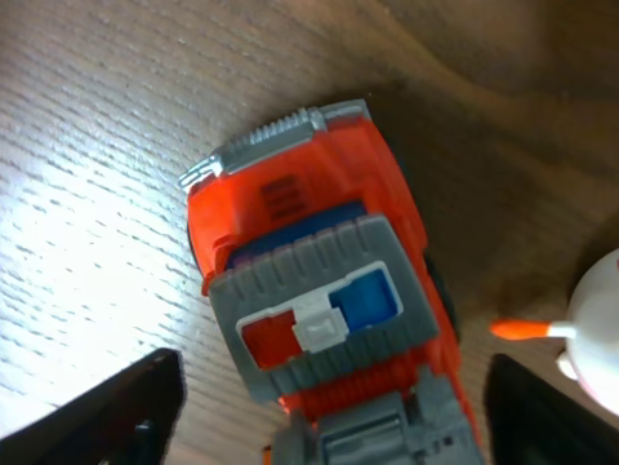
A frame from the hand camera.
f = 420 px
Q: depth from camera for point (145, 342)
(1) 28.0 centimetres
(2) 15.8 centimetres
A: (2) 15.8 centimetres
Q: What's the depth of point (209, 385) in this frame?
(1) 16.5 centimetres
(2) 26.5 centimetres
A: (1) 16.5 centimetres
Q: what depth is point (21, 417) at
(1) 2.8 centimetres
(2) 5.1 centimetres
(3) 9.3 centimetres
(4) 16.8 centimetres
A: (4) 16.8 centimetres
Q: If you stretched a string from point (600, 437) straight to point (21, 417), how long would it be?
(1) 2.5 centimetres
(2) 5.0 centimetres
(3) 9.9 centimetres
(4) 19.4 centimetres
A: (4) 19.4 centimetres
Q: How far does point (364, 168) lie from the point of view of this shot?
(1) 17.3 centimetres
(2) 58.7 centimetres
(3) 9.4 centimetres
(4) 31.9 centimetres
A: (3) 9.4 centimetres
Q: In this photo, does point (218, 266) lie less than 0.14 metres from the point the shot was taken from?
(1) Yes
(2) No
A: (1) Yes
